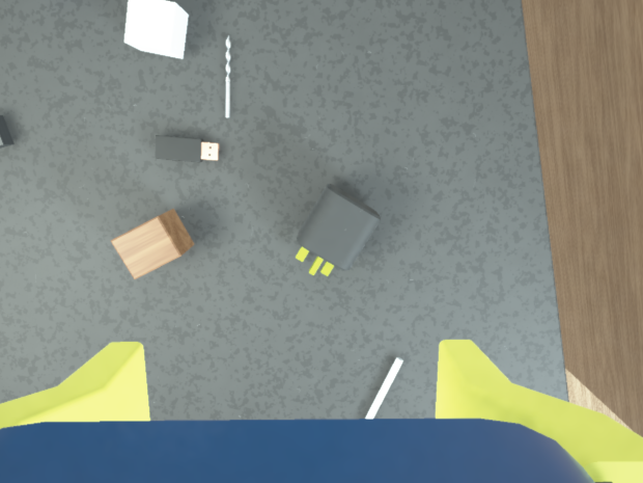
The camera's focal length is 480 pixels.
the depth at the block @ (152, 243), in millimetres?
330 millimetres
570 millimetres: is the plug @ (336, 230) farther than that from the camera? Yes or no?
No
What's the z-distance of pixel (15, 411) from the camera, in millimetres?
83 millimetres
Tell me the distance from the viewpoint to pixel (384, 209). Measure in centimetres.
36.4 centimetres
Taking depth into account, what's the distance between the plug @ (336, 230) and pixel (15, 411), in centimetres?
25.4 centimetres
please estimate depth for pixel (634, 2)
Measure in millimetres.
531 millimetres
